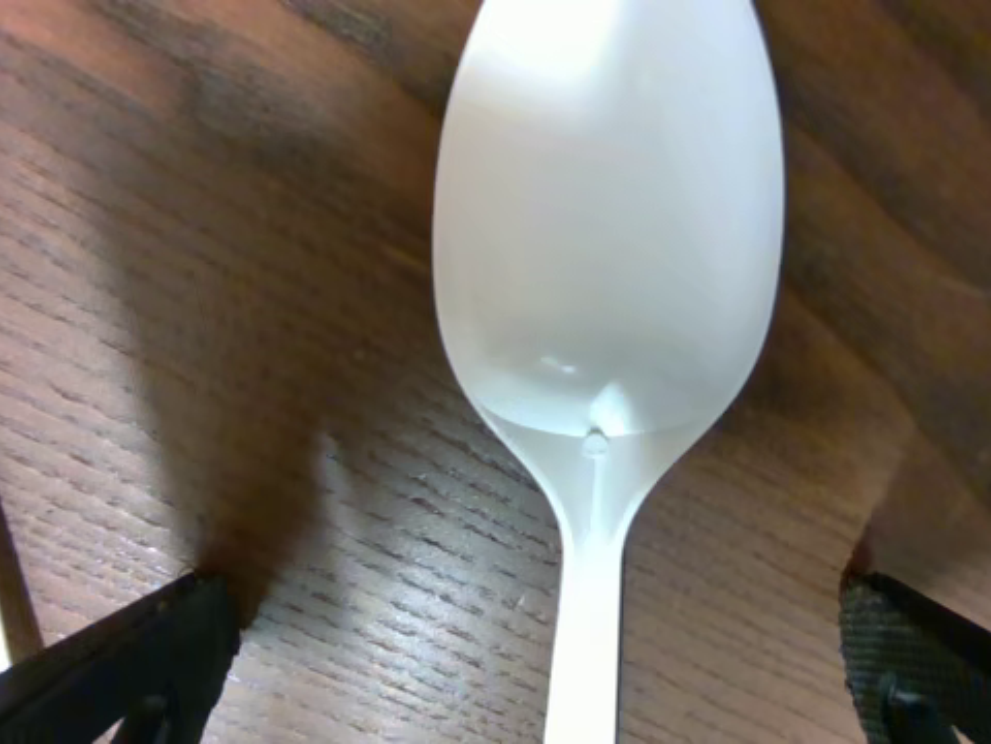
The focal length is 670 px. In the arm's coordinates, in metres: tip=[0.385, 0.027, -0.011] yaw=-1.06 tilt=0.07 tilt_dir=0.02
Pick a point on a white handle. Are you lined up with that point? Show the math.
White handle: pixel (587, 647)
Going straight down, the gripper lands at: (525, 595)
Gap right in the image ≈ 0.009 m
Gap up in the image ≈ -0.010 m
Image right, in the arm's axes = (cos(yaw), sin(yaw)) = (cos(-1.06), sin(-1.06)) = (0.489, -0.872)
Image up, in the arm's axes = (-sin(yaw), cos(yaw)) = (0.872, 0.489)
Move = gap right · image right + gap up · image up = 0.009 · (0.489, -0.872) + (-0.010) · (0.872, 0.489) = (-0.004, -0.013) m
Goal = tip + move = (0.385, 0.027) + (-0.004, -0.013) = (0.381, 0.014) m
Length of the move = √((-0.004)² + (-0.013)²) = 0.014 m
Lined up (within 0.02 m)? 0.014 < 0.02, so yes
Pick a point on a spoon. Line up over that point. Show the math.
Spoon: pixel (610, 207)
Going straight down, the gripper lands at: (525, 595)
Gap right in the image ≈ 0.008 m
Gap up in the image ≈ 0.056 m
Image right, in the arm's axes = (cos(yaw), sin(yaw)) = (cos(-1.06), sin(-1.06)) = (0.489, -0.872)
Image up, in the arm's axes = (-sin(yaw), cos(yaw)) = (0.872, 0.489)
Move = gap right · image right + gap up · image up = 0.008 · (0.489, -0.872) + 0.056 · (0.872, 0.489) = (0.053, 0.020) m
Goal = tip + move = (0.385, 0.027) + (0.053, 0.020) = (0.438, 0.047) m
Length of the move = √(0.053² + 0.020²) = 0.057 m
Lined up to begin with (within 0.02 m)? 0.057 ≥ 0.02, so no
